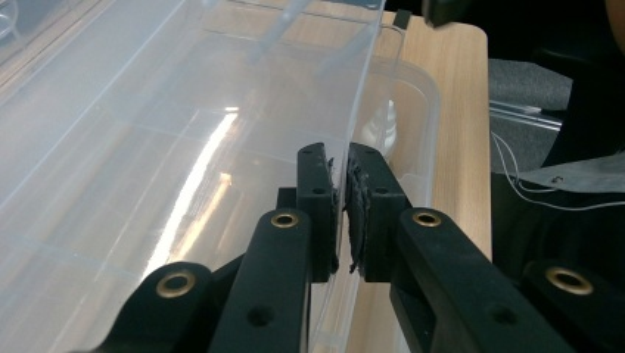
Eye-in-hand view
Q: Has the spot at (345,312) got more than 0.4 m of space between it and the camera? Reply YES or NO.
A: NO.
